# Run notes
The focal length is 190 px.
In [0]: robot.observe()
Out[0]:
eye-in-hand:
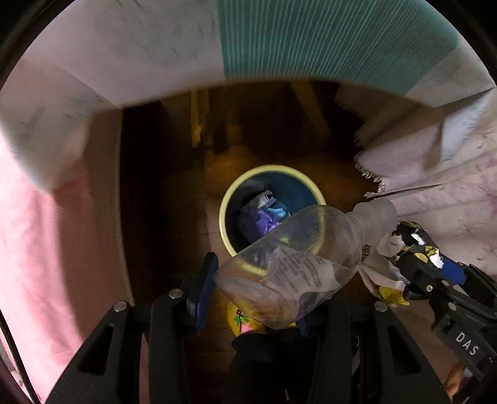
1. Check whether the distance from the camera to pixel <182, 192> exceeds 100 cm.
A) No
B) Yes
A) No
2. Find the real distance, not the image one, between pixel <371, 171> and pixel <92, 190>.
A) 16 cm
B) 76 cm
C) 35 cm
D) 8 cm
B) 76 cm
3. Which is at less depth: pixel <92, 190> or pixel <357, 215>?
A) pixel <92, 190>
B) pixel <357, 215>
B) pixel <357, 215>
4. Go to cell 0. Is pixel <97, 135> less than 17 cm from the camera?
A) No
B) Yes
A) No
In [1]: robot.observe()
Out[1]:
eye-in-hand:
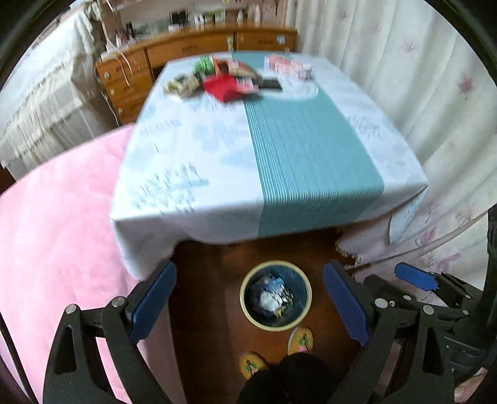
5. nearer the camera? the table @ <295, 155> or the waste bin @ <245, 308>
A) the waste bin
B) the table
B) the table
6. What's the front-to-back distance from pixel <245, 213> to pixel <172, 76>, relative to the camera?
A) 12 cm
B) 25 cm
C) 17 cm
C) 17 cm
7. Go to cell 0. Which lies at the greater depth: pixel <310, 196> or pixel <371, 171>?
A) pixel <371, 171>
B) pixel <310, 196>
A) pixel <371, 171>
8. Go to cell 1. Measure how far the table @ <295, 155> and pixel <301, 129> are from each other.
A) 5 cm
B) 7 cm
B) 7 cm
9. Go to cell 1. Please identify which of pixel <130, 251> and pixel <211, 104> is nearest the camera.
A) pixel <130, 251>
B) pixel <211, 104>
A) pixel <130, 251>
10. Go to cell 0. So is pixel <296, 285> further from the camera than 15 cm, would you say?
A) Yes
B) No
B) No
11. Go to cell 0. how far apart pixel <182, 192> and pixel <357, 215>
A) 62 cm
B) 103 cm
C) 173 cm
A) 62 cm
